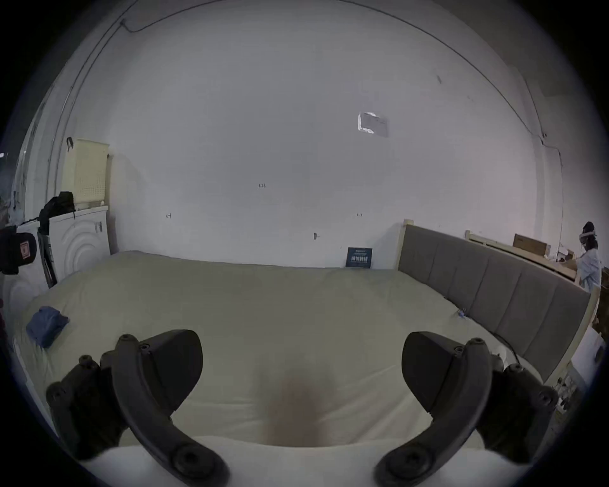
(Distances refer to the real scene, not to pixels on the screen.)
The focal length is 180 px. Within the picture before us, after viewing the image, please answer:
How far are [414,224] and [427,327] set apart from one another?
2.896 feet

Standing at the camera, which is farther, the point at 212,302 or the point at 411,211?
the point at 411,211

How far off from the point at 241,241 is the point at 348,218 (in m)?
0.67

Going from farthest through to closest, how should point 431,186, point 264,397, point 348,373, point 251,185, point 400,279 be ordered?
point 431,186
point 251,185
point 400,279
point 348,373
point 264,397

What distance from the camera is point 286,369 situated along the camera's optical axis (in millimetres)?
353

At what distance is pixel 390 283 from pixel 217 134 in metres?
1.30

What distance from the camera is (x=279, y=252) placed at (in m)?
1.09

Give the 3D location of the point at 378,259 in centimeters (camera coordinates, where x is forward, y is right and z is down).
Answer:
(117.8, 51.2, 11.0)

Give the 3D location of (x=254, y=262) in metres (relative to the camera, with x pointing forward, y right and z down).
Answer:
(1.085, -0.309, 0.112)

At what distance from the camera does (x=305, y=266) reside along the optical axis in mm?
1129

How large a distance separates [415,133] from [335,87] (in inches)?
25.71

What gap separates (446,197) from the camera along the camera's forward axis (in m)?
1.13

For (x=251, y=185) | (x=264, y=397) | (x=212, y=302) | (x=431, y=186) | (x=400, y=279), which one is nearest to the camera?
(x=264, y=397)

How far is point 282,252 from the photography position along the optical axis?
109.2cm

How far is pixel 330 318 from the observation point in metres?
0.57

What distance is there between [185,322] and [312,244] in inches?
32.21

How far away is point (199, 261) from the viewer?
96.0cm

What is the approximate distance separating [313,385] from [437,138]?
1.70 meters

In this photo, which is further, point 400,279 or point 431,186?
point 431,186

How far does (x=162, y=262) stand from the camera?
857 millimetres

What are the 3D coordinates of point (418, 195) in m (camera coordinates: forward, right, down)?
(1.105, 0.820, -0.353)

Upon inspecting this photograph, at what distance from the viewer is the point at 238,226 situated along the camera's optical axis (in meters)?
1.03

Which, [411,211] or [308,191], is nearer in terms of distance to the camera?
[308,191]
